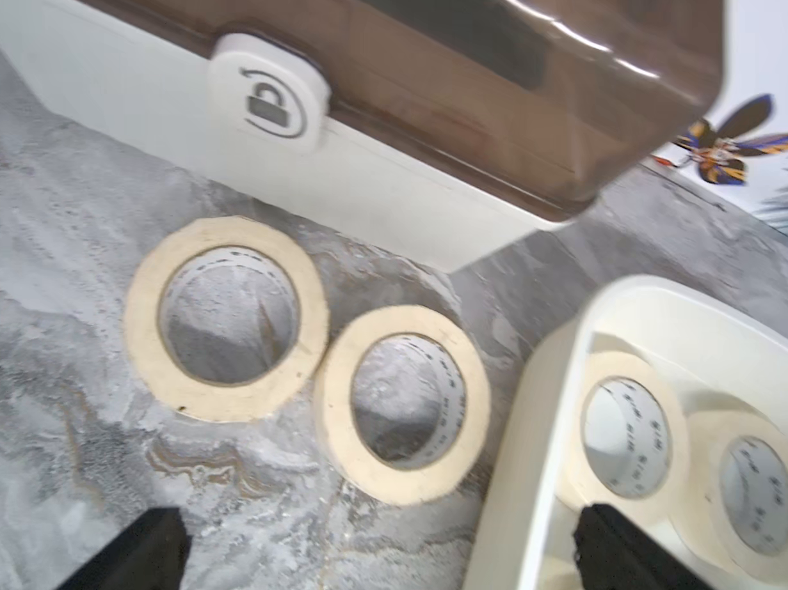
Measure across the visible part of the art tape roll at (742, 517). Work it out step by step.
Physical size ≈ 11.7 cm
Edges: (732, 571), (759, 416)
Size in the image = √((759 − 732)² + (571 − 416)²) = 157 px
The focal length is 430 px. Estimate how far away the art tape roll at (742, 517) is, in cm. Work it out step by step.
Distance = focal length × physical size ÷ size in the image = 430 × 11.7 ÷ 157 = 32.0 cm
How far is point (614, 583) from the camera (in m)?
0.09
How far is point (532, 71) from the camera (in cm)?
16.1
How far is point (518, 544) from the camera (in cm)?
22.5
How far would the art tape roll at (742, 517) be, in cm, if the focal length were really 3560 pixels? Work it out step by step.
Distance = focal length × physical size ÷ size in the image = 3560 × 11.7 ÷ 157 = 265.3 cm
